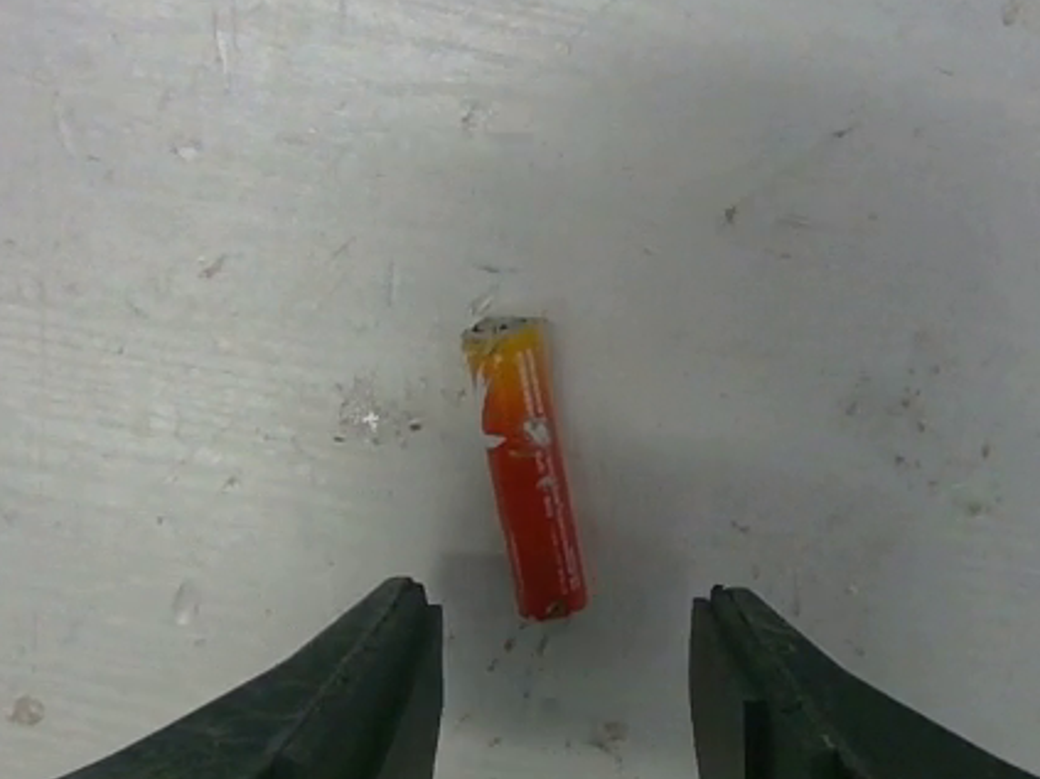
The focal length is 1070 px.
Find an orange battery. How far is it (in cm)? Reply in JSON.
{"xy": [527, 482], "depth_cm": 14.7}
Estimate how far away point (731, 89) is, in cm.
14.1
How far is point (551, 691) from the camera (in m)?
0.167
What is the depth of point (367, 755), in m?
0.099
